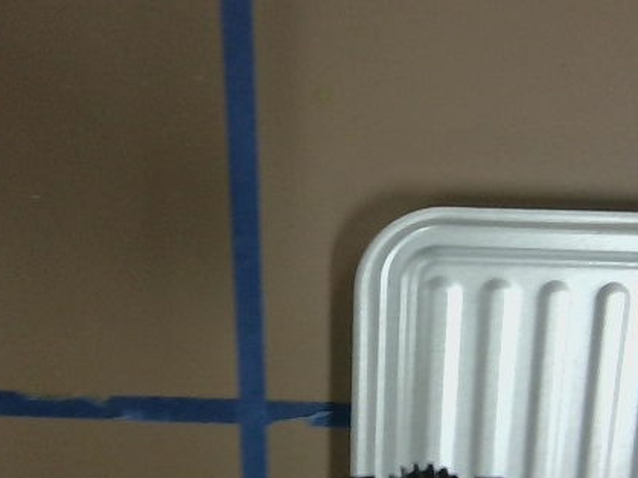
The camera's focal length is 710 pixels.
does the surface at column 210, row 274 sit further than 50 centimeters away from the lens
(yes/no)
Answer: No.
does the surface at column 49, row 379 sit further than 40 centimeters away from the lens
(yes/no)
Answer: No.
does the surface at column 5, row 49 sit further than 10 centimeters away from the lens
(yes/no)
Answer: Yes.
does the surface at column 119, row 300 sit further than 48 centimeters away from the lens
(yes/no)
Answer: No.
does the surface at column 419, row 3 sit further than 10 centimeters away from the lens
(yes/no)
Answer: Yes.
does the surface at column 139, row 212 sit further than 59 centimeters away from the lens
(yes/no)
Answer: No.
